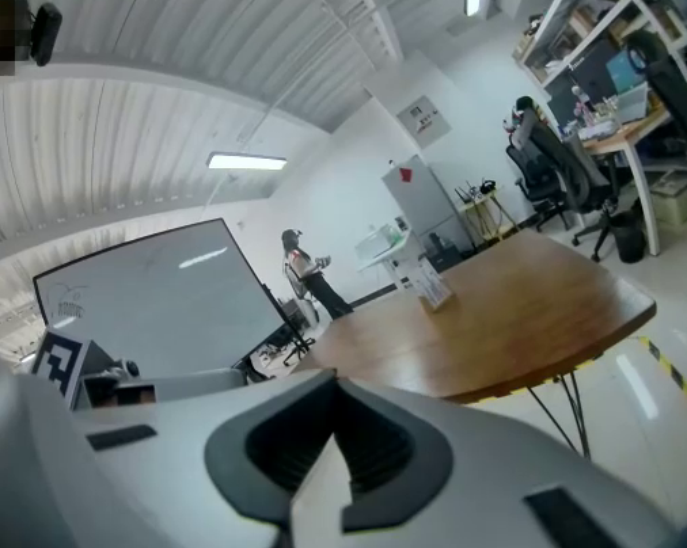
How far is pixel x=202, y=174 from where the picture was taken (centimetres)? 223.4 centimetres.
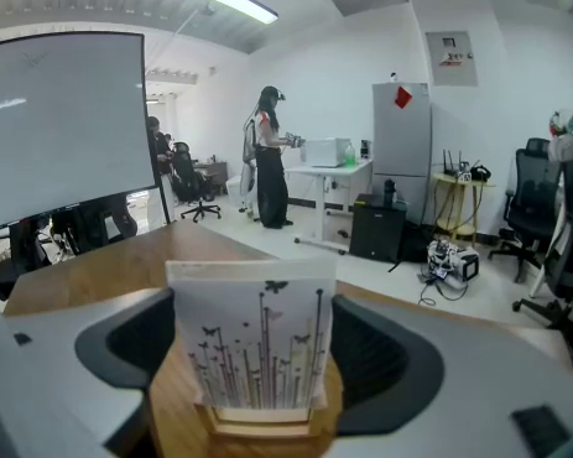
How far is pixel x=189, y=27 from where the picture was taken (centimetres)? 147.2 centimetres.
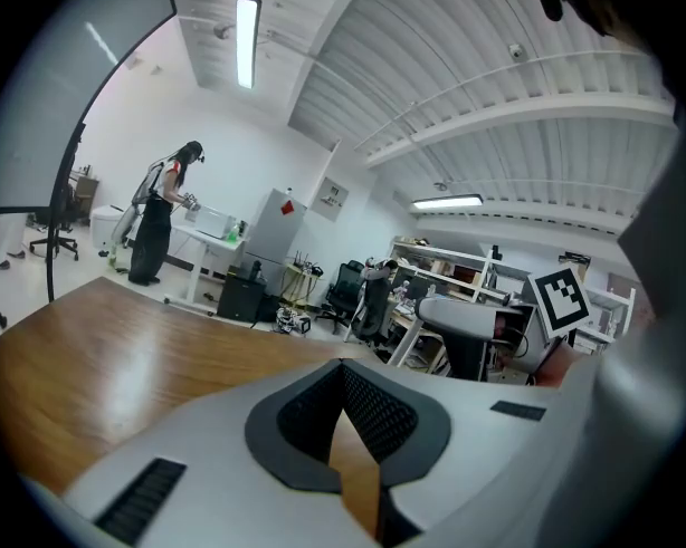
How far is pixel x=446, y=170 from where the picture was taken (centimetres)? 209.7 centimetres.
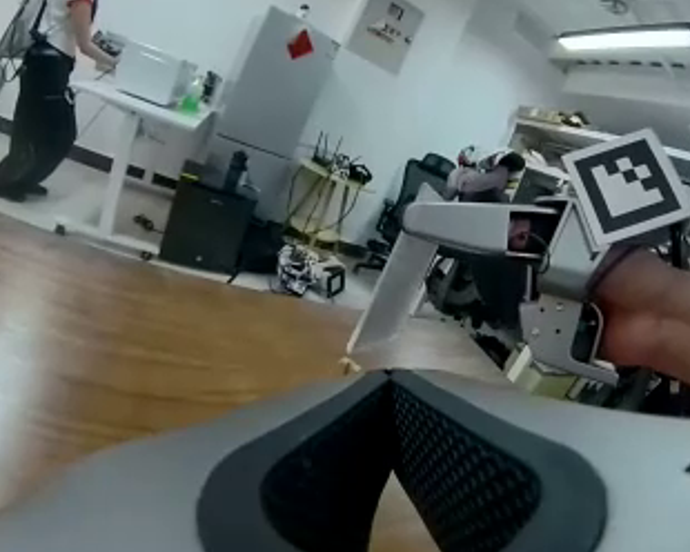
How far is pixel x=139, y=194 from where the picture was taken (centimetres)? 222.1 centimetres.
